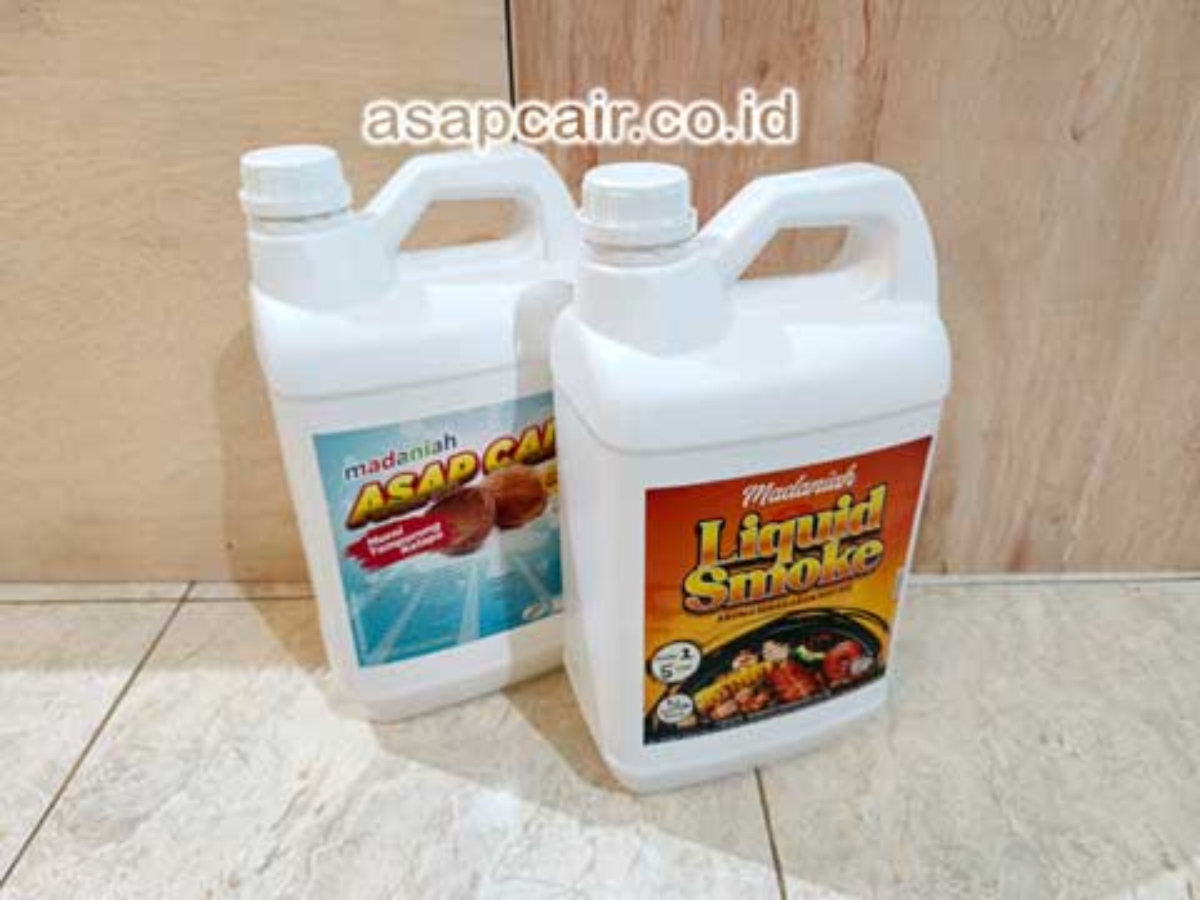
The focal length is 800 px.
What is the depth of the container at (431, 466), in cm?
48.8
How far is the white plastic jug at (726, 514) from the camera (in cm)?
43.6
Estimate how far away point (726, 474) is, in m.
0.371
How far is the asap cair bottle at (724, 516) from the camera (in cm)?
43.6
